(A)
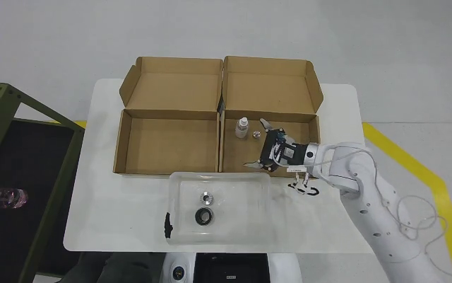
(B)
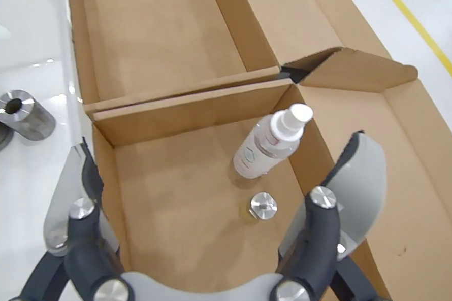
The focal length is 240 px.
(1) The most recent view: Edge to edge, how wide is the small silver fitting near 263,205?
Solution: 2.7 cm
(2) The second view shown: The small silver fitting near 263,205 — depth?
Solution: 23.2 cm
